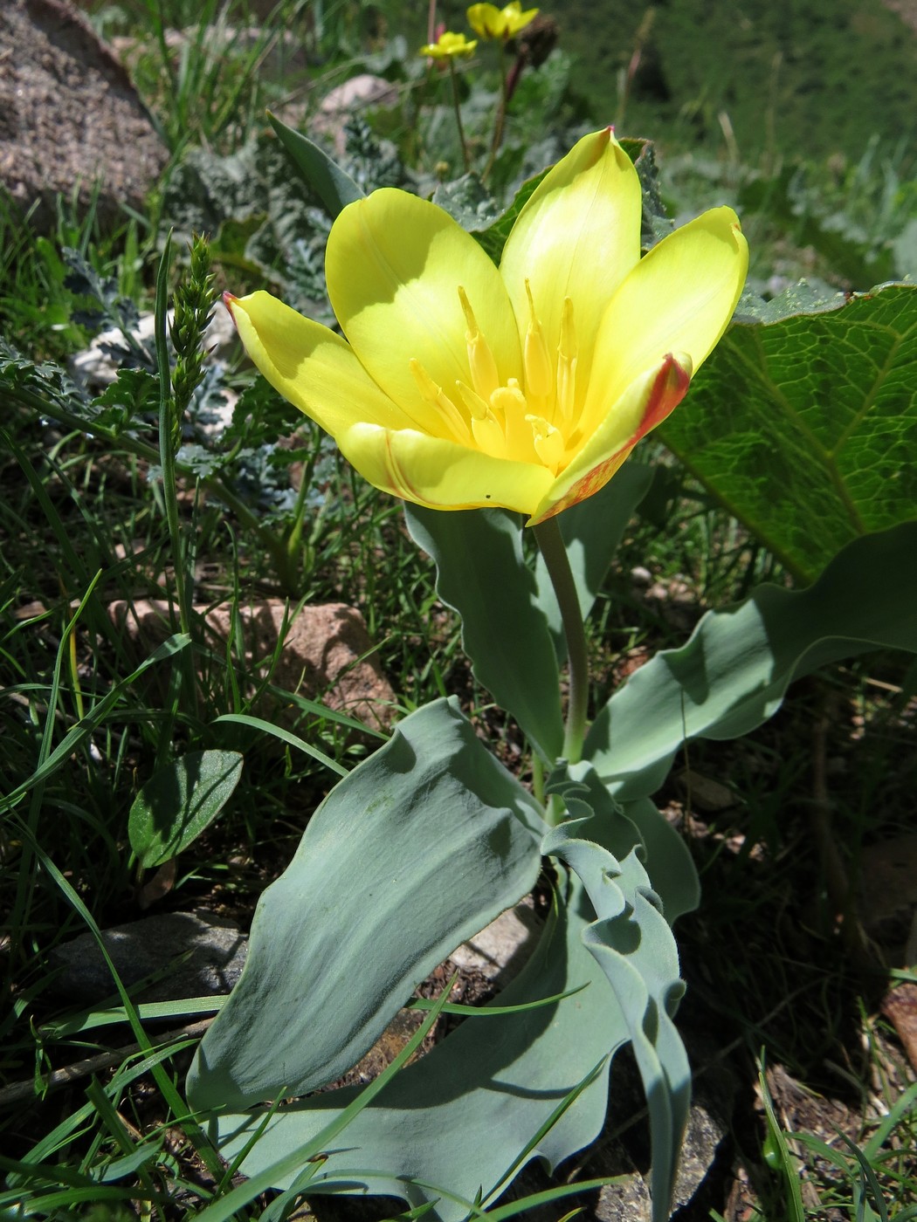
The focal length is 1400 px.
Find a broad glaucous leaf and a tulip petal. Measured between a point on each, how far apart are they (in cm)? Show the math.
Broad glaucous leaf: pixel (372, 907), depth ~ 19.9 cm
Tulip petal: pixel (576, 241), depth ~ 21.8 cm
Difference across the image ~ 10.5 cm
Depth difference = 21.8 - 19.9 = 1.9 cm
Total distance = sqrt(difference across the image**2 + depth difference**2) = sqrt(10.5**2 + 1.9**2) = 10.7 cm
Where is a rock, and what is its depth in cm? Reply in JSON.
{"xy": [302, 655], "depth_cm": 27.3}
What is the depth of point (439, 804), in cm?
21.1
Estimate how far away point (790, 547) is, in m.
0.288
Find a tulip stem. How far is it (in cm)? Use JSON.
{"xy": [570, 631], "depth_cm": 22.8}
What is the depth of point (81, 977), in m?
0.217
